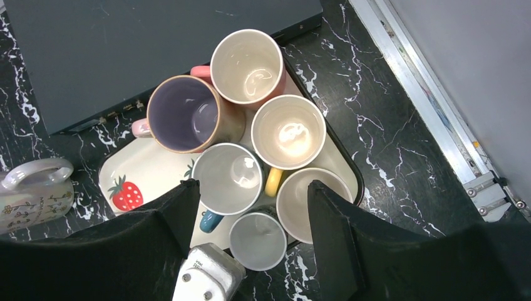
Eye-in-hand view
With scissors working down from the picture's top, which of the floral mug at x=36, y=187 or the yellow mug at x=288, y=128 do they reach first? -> The yellow mug.
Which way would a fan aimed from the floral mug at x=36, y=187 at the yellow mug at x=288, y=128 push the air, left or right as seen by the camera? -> Right.
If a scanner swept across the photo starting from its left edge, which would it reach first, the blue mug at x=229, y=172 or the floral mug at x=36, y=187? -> The floral mug.
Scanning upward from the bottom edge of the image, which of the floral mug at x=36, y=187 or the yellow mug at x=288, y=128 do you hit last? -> The yellow mug.
